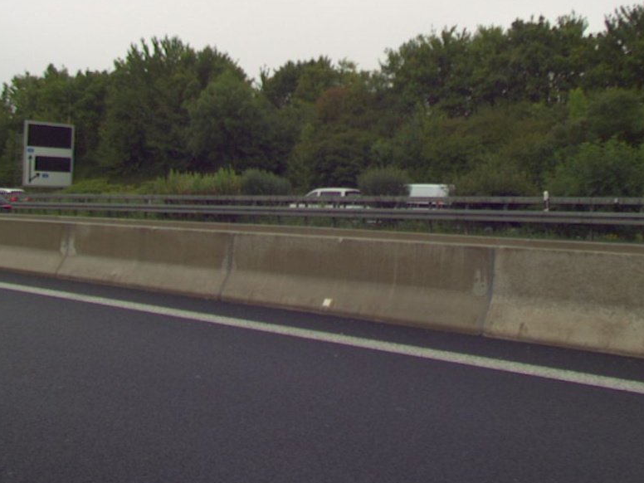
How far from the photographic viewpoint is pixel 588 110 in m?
44.0

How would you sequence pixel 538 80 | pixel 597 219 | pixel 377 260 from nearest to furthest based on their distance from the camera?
1. pixel 377 260
2. pixel 597 219
3. pixel 538 80

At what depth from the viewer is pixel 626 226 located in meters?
22.4

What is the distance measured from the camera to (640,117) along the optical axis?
42787mm

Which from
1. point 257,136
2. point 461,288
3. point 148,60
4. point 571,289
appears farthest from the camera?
point 148,60

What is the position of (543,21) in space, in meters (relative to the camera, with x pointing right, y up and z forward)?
(14.95, 14.45, 55.13)

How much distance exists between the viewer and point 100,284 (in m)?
11.4

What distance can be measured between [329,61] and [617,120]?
32.9m

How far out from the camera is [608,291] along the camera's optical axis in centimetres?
708

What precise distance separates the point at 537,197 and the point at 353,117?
118 ft

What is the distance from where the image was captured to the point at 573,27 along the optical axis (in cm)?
5636

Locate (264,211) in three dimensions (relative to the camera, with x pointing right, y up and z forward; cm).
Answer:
(-218, 113, 3103)

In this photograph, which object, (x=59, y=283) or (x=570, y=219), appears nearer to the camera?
(x=59, y=283)

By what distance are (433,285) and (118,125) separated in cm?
6793

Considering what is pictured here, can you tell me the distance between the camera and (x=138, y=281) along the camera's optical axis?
35.8 feet

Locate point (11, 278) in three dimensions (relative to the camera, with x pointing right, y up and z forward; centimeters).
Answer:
(-471, -53, 1253)

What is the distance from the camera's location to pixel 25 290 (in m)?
11.1

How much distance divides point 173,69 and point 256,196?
42553mm

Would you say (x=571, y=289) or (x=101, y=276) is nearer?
(x=571, y=289)

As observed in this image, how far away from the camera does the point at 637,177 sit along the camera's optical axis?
2475 centimetres

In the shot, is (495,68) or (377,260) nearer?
(377,260)

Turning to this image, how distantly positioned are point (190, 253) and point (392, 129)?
1894 inches

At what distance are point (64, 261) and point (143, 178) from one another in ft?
201
